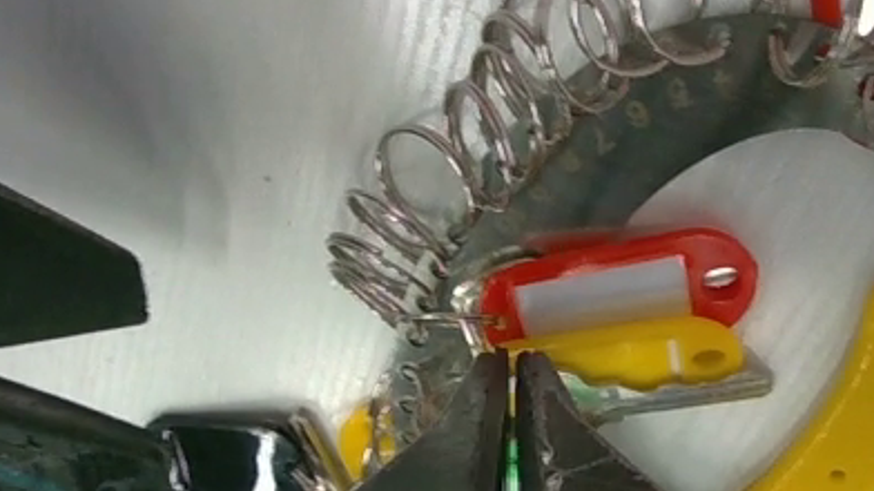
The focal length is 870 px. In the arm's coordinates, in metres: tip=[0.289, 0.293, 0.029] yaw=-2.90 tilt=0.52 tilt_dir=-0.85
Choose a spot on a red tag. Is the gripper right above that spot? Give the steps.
Red tag: pixel (614, 277)
Where the gripper would land: (525, 346)
Gap right in the picture: about 0.015 m
Gap up in the picture: about 0.014 m
Picture right, in the arm's axes = (cos(yaw), sin(yaw)) = (cos(-2.90), sin(-2.90)) = (-0.971, -0.239)
Picture up, in the arm's axes = (-sin(yaw), cos(yaw)) = (0.239, -0.971)
Move = gap right * picture right + gap up * picture up = 0.015 * (-0.971, -0.239) + 0.014 * (0.239, -0.971) = (-0.011, -0.017) m
Target = tip + move = (0.289, 0.293) + (-0.011, -0.017) = (0.278, 0.276) m
Length of the move = sqrt((-0.011)^2 + (-0.017)^2) = 0.02025 m
Lined up (within 0.02 m)? 0.02025 >= 0.02, so no
